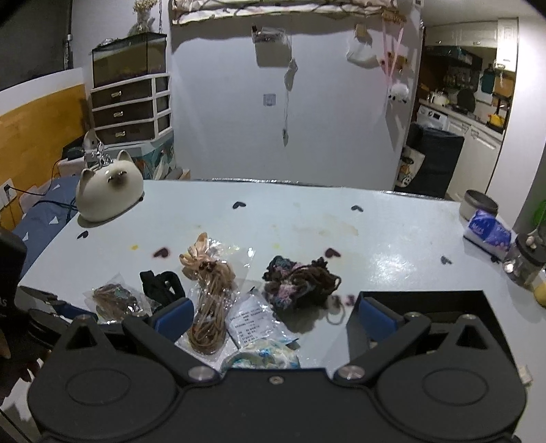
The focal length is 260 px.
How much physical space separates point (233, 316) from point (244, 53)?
3.556ft

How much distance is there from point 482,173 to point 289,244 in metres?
2.127

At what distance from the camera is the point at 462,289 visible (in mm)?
350

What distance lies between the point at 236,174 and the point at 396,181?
2.876 feet

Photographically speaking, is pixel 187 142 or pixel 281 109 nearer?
pixel 281 109

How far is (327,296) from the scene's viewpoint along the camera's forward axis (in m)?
0.335

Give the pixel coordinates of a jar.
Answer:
(527,263)

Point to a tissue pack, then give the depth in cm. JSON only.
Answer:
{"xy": [489, 232], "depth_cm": 41.8}

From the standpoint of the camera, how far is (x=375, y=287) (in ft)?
1.193

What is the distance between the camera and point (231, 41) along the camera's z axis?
91.5 centimetres

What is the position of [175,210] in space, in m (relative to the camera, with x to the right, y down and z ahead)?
(-0.212, -0.025, 0.527)

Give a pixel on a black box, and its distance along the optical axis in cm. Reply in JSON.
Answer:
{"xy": [424, 303], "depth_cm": 27.0}

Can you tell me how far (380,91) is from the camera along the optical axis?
991 mm

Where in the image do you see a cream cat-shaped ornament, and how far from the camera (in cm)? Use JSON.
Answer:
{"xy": [108, 188], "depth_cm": 46.5}

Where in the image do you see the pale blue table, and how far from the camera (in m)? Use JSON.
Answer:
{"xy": [376, 239], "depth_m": 0.465}

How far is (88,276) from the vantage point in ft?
1.157

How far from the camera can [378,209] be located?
557 mm

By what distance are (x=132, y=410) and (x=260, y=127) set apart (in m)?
1.220

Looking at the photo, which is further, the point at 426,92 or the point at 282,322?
the point at 426,92

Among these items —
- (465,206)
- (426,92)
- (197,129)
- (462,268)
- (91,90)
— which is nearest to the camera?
(462,268)

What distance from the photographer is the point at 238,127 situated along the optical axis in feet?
3.800

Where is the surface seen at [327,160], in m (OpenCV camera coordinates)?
(0.267, -0.302, 1.215)

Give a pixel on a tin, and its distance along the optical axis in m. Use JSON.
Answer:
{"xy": [479, 204], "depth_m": 0.490}
